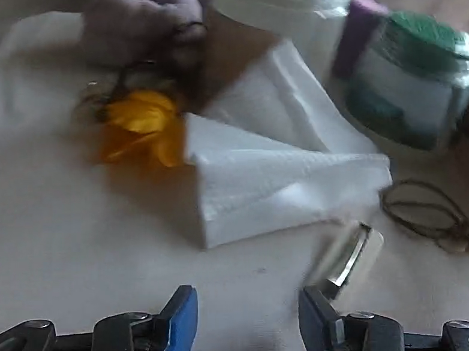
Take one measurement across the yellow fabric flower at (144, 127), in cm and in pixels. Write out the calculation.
Real size: about 3.4 cm
Opposite edges: (142, 154), (147, 90)
Size in pixels = sqrt((147 - 142)^2 + (154 - 90)^2) = 64 px
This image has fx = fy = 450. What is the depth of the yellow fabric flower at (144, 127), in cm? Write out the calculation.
Distance from the camera = focal length * real size / size in pixels = 450 * 3.4 / 64 = 23.9 cm
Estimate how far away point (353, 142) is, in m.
0.247
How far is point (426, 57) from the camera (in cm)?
23.7
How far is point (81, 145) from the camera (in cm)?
23.0
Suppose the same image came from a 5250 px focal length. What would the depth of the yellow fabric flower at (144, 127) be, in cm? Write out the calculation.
Distance from the camera = focal length * real size / size in pixels = 5250 * 3.4 / 64 = 278.9 cm
